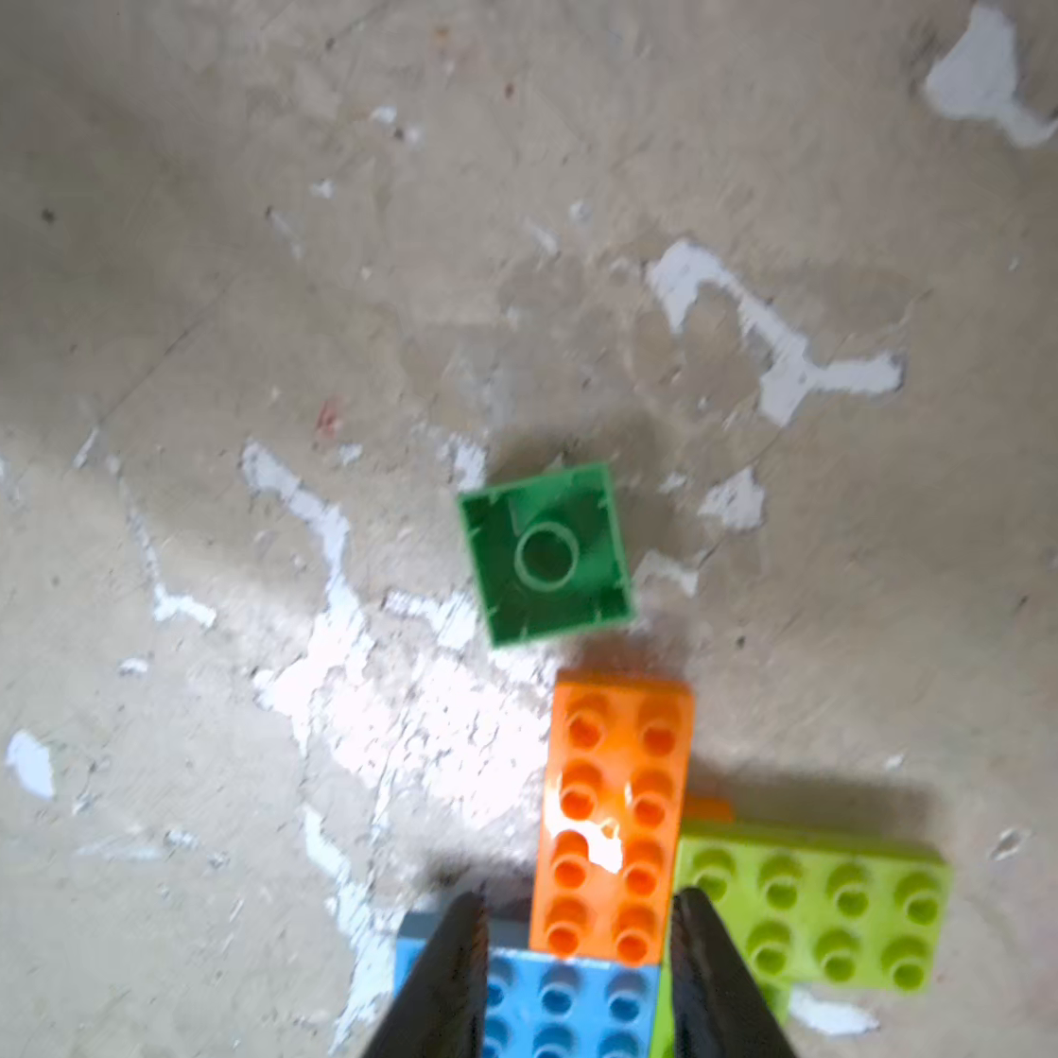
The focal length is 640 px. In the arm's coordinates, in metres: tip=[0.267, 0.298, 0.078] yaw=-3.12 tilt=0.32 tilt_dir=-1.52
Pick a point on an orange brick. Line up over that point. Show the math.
Orange brick: pixel (613, 787)
Going straight down, the gripper lands at: (580, 780)
Offset right in the image ≈ 0.008 m
Offset up in the image ≈ -0.003 m
Image right, in the arm's axes = (cos(yaw), sin(yaw)) = (cos(-3.12), sin(-3.12)) = (-1.000, -0.022)
Image up, in the arm's axes = (-sin(yaw), cos(yaw)) = (0.022, -1.000)
Move = offset right · image right + offset up · image up = 0.008 · (-1.000, -0.022) + (-0.003) · (0.022, -1.000) = (-0.008, 0.003) m
New position = tip + move = (0.267, 0.298) + (-0.008, 0.003) = (0.259, 0.301) m
Distance to move = √((-0.008)² + 0.003²) = 0.009 m
Already lined up (within 0.02 m)? 0.009 < 0.02, so yes
